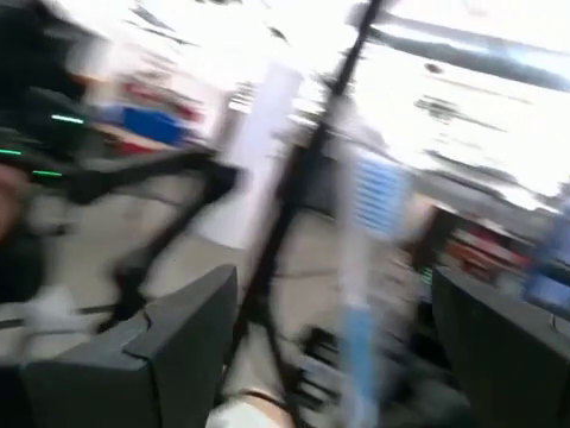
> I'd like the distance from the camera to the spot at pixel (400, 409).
Looks like 20.4 cm.
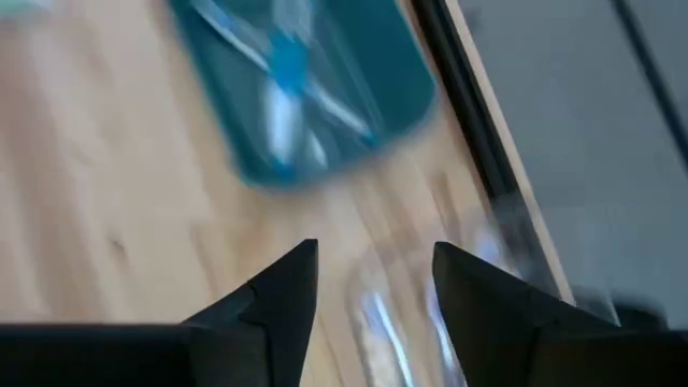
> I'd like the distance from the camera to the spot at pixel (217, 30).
Looks like 28.8 cm.
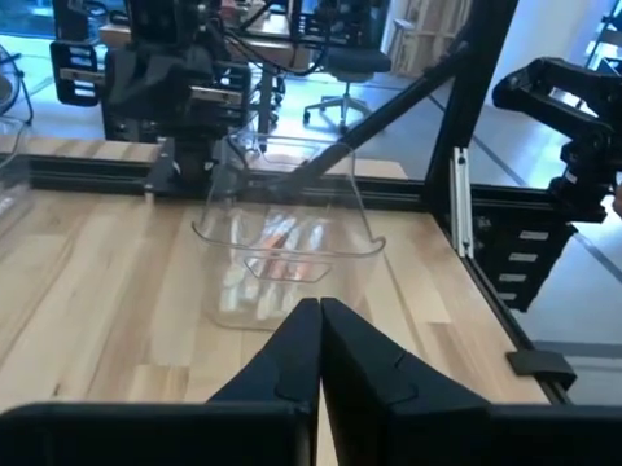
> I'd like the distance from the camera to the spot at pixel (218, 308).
Looks like 41.2 cm.
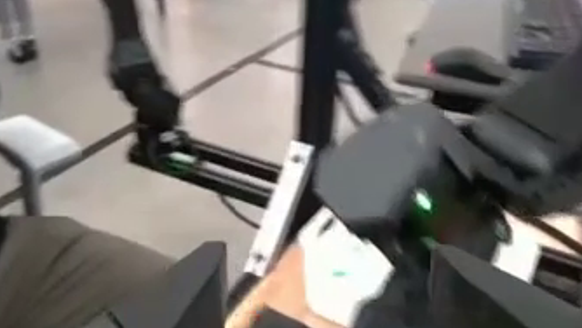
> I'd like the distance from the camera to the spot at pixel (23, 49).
Looks like 315.5 cm.
